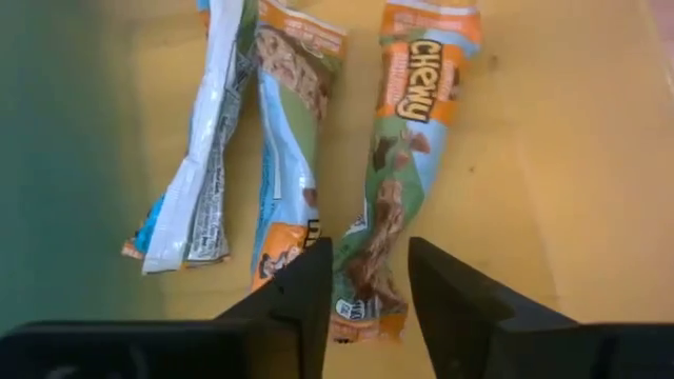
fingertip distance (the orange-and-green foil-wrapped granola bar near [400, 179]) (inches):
1.0
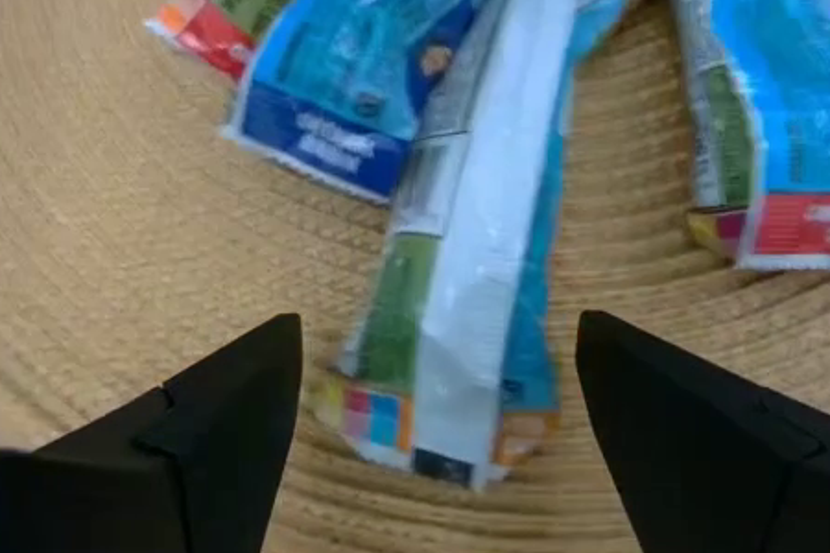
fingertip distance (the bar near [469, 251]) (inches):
0.8
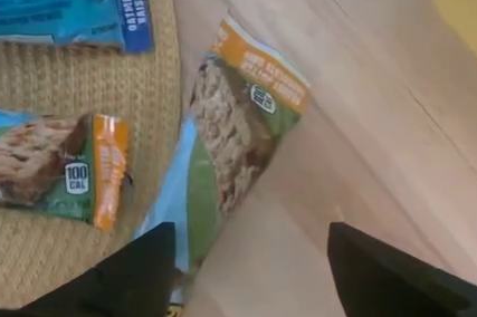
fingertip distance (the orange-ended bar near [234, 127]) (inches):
1.3
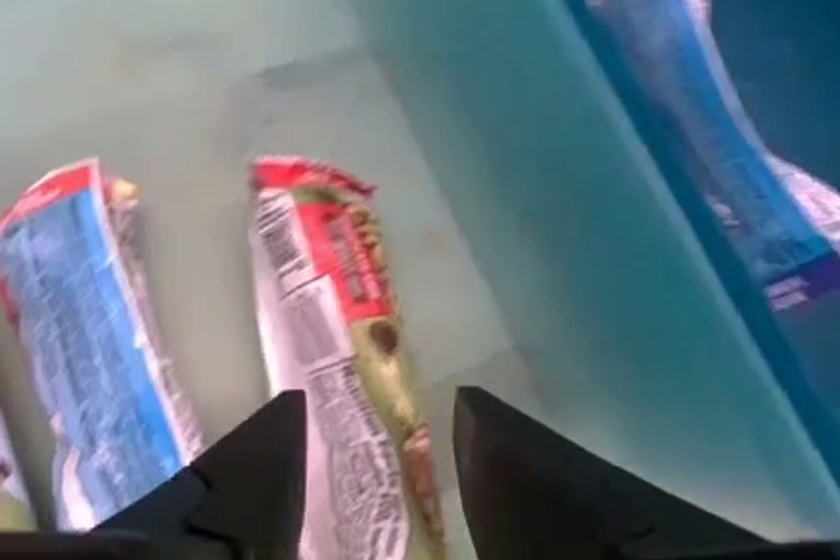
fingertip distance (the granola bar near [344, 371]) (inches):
0.9
